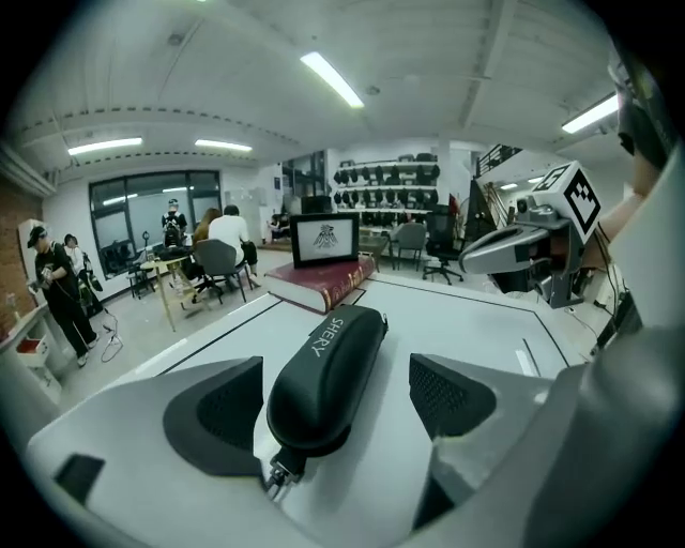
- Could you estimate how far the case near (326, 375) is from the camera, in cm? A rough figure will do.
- 10 cm
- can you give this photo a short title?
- gripper over a table in a busy workshop
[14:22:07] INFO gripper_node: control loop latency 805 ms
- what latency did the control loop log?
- 805 ms
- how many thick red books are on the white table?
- there's one thick red book on the table.
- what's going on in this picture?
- a gripper is held over a dark case on a white table, with a thick red book and a small framed picture behind it and people around the room.
